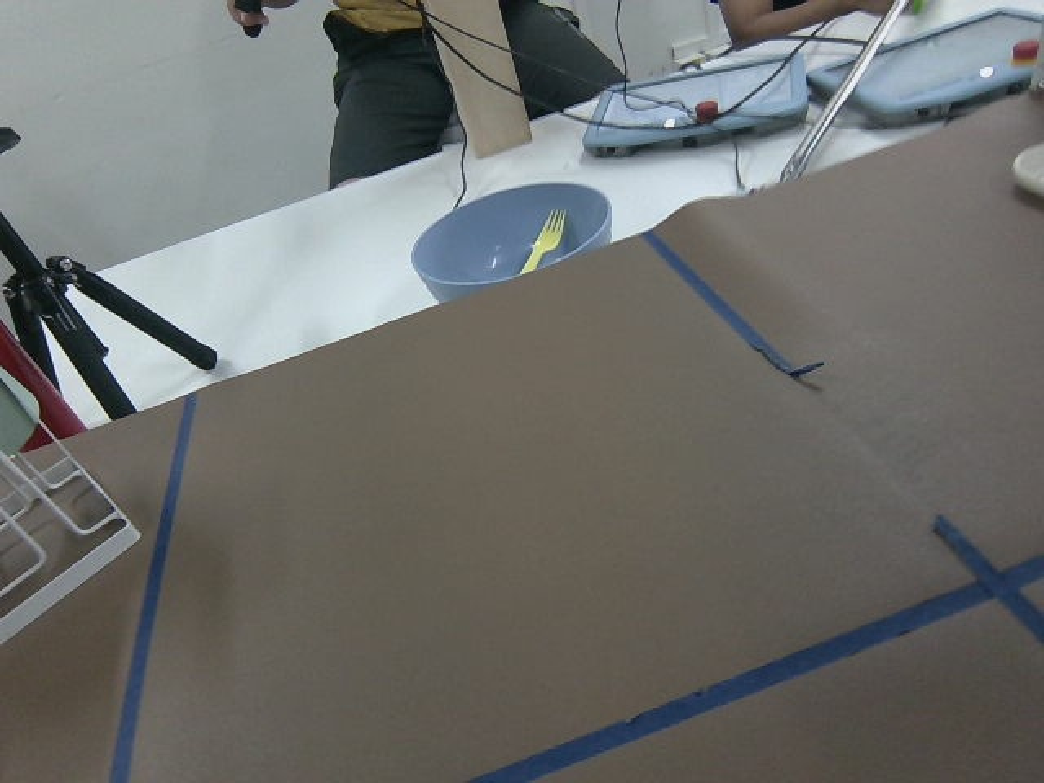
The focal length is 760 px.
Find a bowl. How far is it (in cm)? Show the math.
Location: (477, 248)
Edges: (414, 267), (606, 199)
Size in the image = √((606 − 414)² + (267 − 199)²) = 204 px
Physical size ≈ 19.2 cm
Distance from the camera = focal length × physical size ÷ size in the image = 760 × 19.2 ÷ 204 = 71.5 cm
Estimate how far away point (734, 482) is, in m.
0.399
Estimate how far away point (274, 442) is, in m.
0.533
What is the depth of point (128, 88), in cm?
208.8
